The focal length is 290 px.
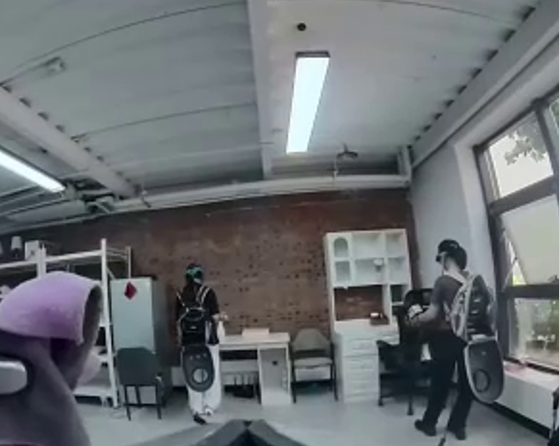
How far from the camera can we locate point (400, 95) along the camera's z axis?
2.67 meters

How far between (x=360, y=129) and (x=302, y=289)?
205.4 centimetres

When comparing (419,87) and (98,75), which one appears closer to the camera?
(98,75)

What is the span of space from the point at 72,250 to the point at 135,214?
1.21 m

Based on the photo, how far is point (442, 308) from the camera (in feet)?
6.57

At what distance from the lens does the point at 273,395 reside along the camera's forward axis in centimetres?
288.7

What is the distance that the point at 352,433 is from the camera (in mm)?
2051

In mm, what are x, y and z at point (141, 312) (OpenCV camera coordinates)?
(-1618, 1007, 3012)

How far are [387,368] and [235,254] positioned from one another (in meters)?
2.38

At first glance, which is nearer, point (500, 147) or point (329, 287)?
point (500, 147)

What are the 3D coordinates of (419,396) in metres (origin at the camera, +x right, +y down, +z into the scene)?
(1.619, 1.847, 2.697)

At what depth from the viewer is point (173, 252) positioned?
382.0 cm

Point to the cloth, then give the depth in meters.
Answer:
[43, 345], 0.156 meters

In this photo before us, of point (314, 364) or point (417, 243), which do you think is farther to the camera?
point (417, 243)

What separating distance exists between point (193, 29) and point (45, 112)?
1548 millimetres

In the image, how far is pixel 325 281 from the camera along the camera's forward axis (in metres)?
3.72

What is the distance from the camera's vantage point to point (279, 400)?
2.86m

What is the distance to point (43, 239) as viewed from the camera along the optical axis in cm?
383.4
